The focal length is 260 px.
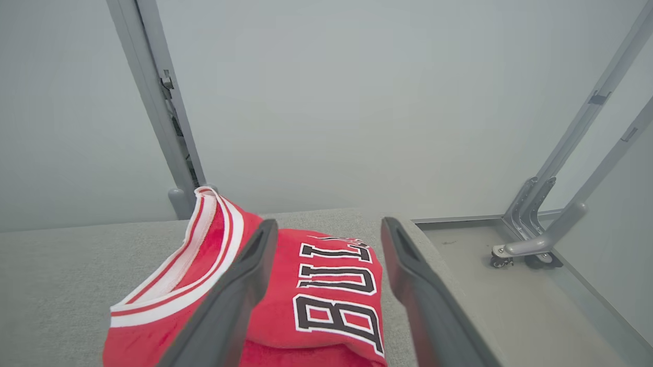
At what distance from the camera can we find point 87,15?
38.7 centimetres

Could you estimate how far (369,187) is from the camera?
756 millimetres

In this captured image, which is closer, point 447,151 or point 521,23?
point 521,23

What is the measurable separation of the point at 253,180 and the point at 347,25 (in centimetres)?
42.3

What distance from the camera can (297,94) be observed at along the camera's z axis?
545 mm

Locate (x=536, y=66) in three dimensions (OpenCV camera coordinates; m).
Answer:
(0.454, -0.253, 0.541)

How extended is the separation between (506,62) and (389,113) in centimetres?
26.0

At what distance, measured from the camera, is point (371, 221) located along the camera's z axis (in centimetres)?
38.6

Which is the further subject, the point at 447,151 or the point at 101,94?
the point at 447,151

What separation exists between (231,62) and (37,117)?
0.39 m

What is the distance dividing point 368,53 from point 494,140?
432 mm

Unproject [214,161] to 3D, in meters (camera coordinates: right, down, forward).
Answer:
(-0.270, -0.055, 0.623)

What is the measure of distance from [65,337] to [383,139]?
62.9cm

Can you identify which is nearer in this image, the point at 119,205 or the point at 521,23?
the point at 521,23

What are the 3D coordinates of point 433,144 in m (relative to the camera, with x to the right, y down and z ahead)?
(0.279, -0.102, 0.673)

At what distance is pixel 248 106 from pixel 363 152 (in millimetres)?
303

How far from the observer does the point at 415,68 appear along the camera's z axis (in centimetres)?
53.3

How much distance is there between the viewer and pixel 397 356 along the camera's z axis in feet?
0.77

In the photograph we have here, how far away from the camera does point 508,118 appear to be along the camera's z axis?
638 millimetres

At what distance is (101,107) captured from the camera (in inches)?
18.97

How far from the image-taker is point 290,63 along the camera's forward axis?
0.50 metres
